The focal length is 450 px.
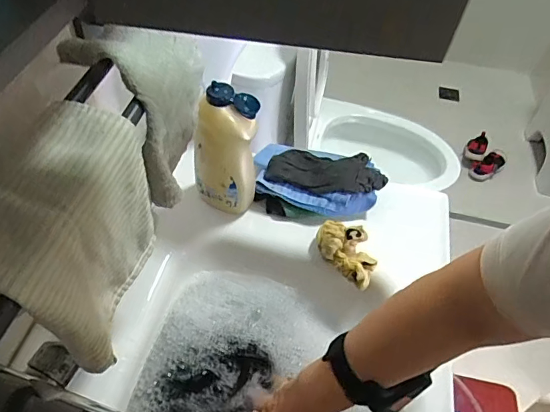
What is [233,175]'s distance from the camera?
1.858 ft

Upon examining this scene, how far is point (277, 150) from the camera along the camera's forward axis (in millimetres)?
660

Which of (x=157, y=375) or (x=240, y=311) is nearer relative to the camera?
(x=157, y=375)

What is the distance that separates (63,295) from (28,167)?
0.312 ft

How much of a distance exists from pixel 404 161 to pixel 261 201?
34.40 inches

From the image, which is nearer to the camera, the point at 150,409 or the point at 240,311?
the point at 150,409

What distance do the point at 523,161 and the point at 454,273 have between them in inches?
57.89

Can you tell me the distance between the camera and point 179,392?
513mm

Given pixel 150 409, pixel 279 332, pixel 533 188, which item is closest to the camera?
pixel 150 409

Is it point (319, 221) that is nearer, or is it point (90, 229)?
point (90, 229)

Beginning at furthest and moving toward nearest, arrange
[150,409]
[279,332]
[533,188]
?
[533,188] → [279,332] → [150,409]

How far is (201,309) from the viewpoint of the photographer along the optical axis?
58.0 centimetres

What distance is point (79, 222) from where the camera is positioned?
1.019ft

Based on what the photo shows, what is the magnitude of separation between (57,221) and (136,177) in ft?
0.277

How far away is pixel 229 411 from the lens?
0.530m

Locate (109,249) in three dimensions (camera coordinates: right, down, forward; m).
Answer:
(-0.134, 0.035, 0.359)

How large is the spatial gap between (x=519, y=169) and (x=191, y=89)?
1.527 metres

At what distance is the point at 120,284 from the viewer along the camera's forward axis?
401 mm

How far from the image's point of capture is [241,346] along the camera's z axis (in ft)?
1.842

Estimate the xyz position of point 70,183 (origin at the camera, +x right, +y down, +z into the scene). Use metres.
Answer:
(-0.143, -0.016, 0.308)

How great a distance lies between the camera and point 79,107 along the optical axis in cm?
35.3

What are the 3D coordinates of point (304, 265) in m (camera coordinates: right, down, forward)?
(0.040, 0.079, 0.603)

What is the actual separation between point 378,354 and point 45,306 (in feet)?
0.922
